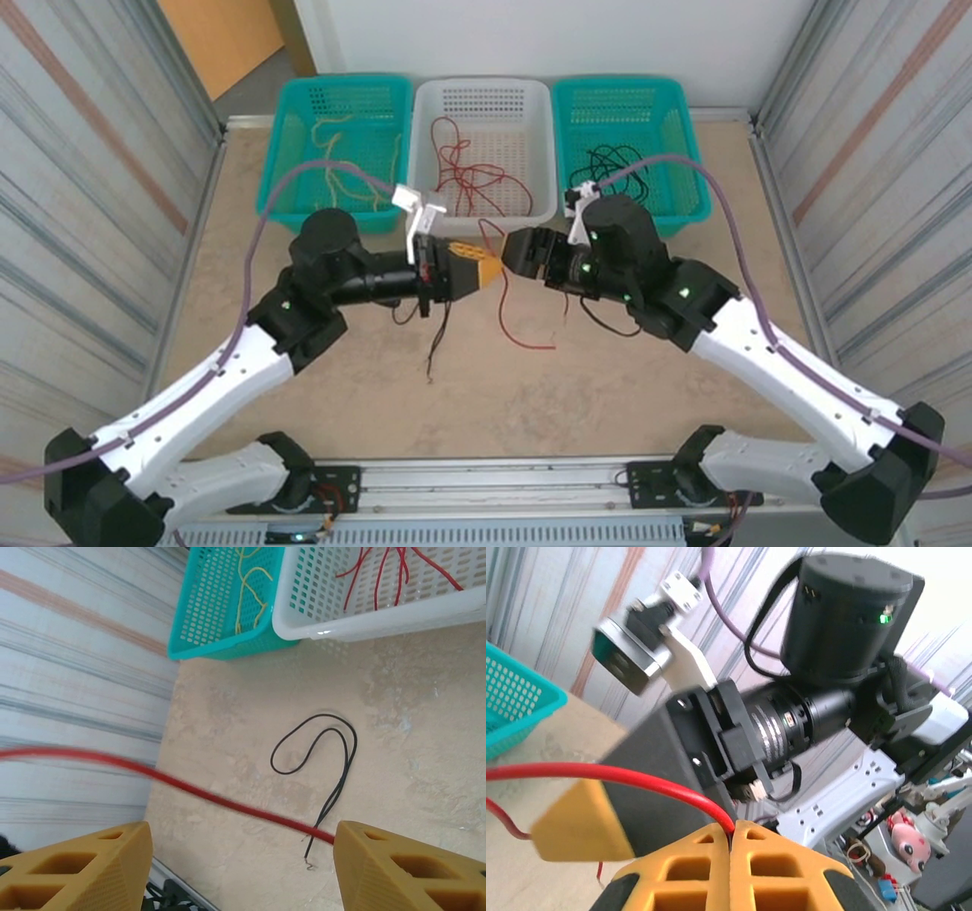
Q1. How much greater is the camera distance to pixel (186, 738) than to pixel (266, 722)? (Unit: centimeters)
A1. 16.3

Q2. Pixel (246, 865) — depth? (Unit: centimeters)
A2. 44.1

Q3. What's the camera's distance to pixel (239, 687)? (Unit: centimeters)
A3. 54.5

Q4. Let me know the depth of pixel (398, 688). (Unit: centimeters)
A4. 33.7

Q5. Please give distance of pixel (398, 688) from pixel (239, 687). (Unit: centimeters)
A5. 27.7

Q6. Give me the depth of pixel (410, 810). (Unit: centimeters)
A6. 30.1

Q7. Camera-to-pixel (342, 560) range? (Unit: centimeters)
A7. 40.1

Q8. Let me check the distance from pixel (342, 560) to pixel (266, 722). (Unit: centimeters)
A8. 25.1

